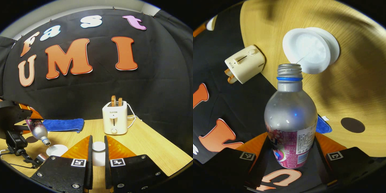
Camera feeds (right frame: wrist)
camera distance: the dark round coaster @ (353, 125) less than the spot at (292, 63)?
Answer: No.
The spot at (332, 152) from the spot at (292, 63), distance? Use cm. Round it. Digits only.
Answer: 12
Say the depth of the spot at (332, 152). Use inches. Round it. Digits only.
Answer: 3
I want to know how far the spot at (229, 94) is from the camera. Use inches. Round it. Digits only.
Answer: 15
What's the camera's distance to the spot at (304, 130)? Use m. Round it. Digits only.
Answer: 0.08
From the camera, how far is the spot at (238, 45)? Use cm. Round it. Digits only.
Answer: 40
